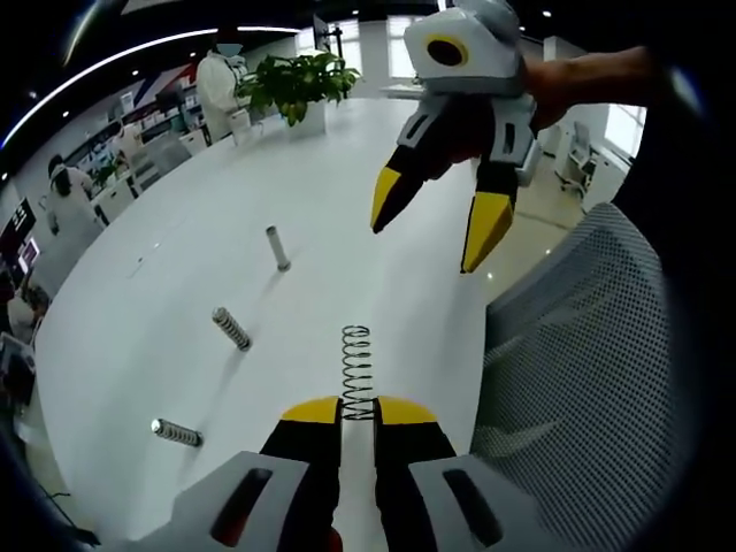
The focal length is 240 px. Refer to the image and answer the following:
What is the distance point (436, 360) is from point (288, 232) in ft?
0.854

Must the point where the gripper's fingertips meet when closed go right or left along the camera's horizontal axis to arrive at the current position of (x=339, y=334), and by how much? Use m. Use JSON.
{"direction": "left", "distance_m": 0.024}

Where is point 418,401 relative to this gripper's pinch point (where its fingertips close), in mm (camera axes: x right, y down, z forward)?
(42, 36, 65)

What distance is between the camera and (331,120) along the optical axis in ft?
2.890

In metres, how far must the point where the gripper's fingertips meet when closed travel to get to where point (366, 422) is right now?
0.075

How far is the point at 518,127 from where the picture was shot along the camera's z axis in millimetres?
102

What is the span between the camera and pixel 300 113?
0.604 m

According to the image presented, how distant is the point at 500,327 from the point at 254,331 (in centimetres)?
25.1

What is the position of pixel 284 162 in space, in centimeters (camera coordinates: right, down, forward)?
(-19.5, -31.3, 53.7)

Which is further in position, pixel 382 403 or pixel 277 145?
pixel 277 145

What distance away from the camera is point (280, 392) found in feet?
0.624

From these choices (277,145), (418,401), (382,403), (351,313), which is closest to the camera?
(382,403)

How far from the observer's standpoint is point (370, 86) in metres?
3.850

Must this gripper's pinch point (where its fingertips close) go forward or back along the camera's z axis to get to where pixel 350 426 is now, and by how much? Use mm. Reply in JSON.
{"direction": "forward", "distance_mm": 55}

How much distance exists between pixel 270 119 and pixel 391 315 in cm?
152.8

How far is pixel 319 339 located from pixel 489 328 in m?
0.173

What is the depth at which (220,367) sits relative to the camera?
0.205 m

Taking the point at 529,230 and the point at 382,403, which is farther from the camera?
the point at 529,230

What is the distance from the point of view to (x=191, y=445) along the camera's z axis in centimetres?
14.7

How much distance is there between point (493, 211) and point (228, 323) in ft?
0.699

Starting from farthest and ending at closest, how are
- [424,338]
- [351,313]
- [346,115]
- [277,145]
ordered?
[346,115]
[277,145]
[351,313]
[424,338]

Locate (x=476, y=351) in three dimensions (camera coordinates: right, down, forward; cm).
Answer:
(10.7, 6.1, 20.5)

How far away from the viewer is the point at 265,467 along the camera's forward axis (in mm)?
49

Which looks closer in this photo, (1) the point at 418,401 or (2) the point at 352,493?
(2) the point at 352,493

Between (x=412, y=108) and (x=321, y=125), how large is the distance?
70.1cm

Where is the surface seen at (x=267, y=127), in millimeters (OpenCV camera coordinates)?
(-471, -795, 958)

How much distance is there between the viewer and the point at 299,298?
0.842 feet
